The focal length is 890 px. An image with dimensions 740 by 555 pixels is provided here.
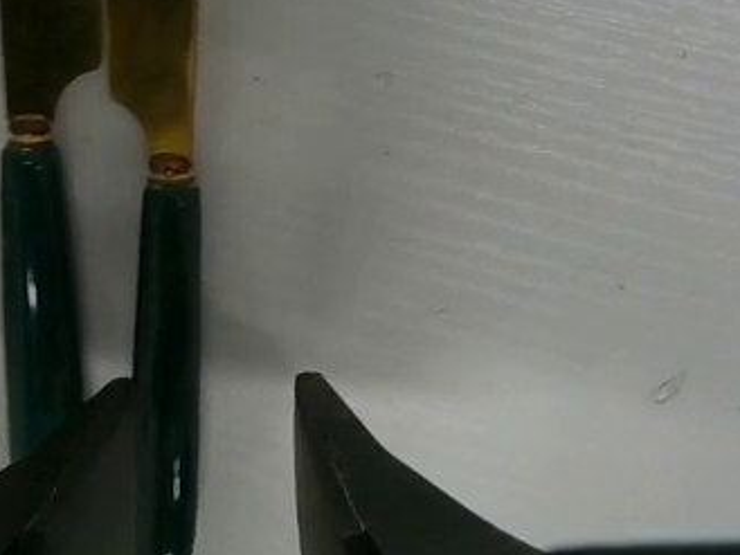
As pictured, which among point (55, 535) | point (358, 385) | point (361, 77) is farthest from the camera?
point (358, 385)

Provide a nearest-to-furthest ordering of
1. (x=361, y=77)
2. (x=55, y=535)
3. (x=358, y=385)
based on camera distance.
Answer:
(x=55, y=535)
(x=361, y=77)
(x=358, y=385)

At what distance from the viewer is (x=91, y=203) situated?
14.9 centimetres

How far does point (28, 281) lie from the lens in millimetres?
149

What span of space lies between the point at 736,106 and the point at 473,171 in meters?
0.04

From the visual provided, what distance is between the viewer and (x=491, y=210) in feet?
0.49

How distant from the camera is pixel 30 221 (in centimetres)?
14.5

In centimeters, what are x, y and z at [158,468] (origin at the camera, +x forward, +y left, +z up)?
(16.3, 4.0, -3.6)

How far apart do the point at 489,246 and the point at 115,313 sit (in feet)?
0.22

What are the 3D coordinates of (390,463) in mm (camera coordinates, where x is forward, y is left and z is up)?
(102, -2, -21)

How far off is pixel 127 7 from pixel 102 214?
0.04 meters

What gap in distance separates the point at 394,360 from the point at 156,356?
43 mm

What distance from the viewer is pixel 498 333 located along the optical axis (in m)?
0.16

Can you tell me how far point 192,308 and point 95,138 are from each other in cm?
3.4

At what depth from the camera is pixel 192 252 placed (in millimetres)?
150

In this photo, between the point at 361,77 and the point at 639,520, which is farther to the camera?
the point at 639,520

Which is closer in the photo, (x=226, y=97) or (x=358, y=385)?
(x=226, y=97)

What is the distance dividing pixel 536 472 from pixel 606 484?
1.3 cm

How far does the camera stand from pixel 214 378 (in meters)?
0.16

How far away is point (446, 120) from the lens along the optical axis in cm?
14.4

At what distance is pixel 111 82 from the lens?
0.14 m

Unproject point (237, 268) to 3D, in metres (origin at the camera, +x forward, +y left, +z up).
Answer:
(0.155, 0.023, 0.002)
